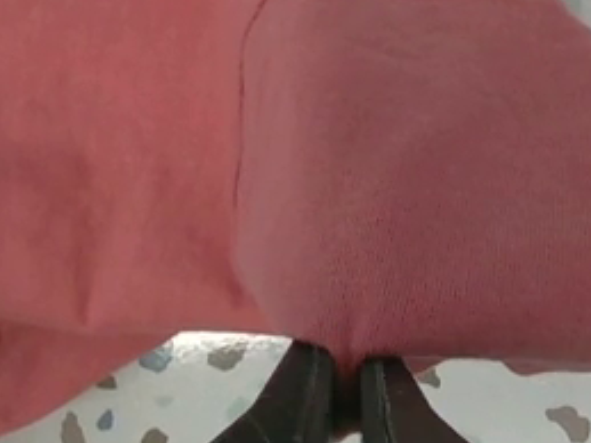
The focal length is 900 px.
farther item, point (x=117, y=327) vs point (x=551, y=282): point (x=117, y=327)
distance from camera to point (x=158, y=334): 35.6 centimeters
dist point (x=169, y=215) to point (x=551, y=282): 19.9 centimeters
